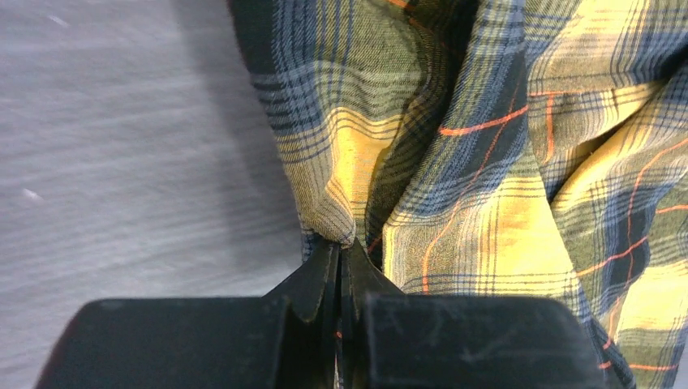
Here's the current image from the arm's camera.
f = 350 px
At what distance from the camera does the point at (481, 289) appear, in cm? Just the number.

15.8

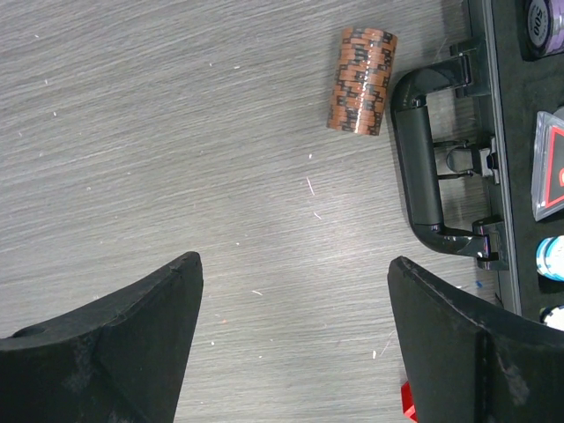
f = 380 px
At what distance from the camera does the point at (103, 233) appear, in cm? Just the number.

37.2

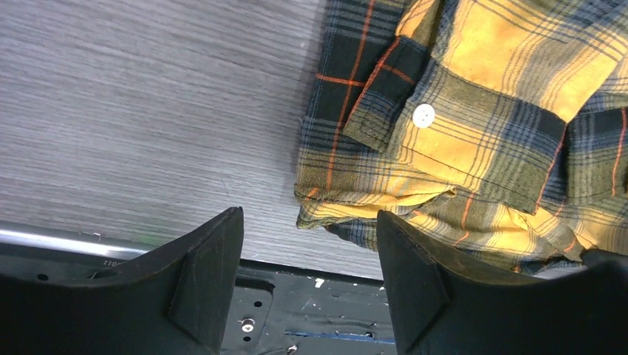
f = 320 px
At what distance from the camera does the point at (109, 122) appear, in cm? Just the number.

17.4

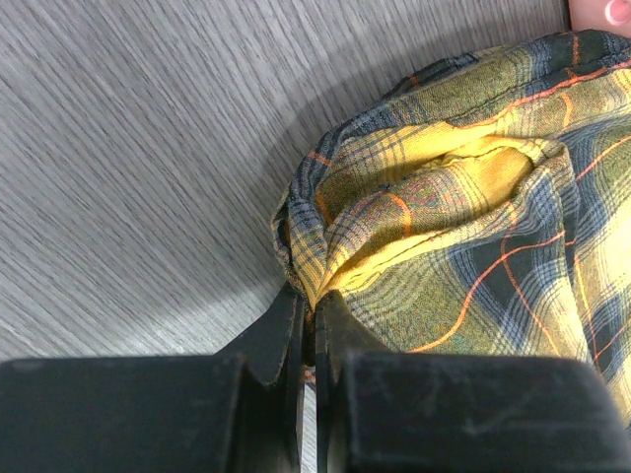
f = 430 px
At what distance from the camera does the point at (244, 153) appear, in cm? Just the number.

13.5

